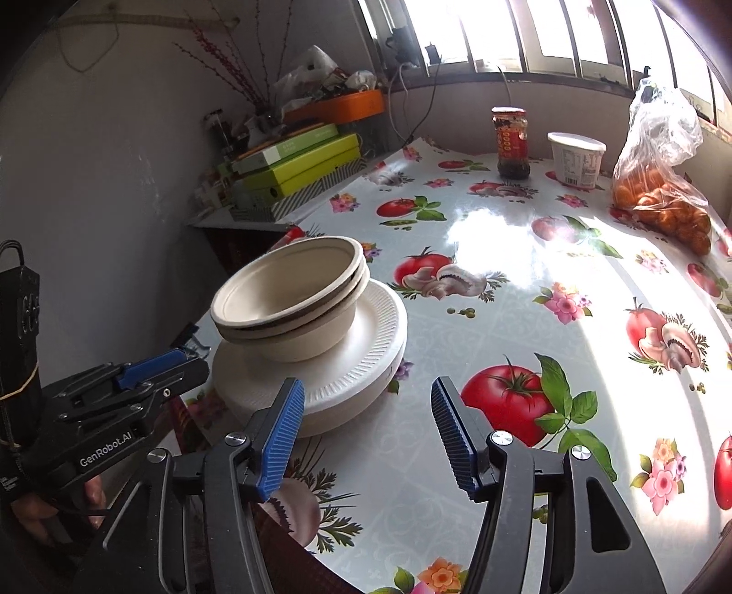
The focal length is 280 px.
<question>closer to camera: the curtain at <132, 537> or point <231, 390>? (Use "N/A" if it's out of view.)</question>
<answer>N/A</answer>
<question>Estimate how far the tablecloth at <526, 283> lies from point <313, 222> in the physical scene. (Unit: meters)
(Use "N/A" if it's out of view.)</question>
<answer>0.344 m</answer>
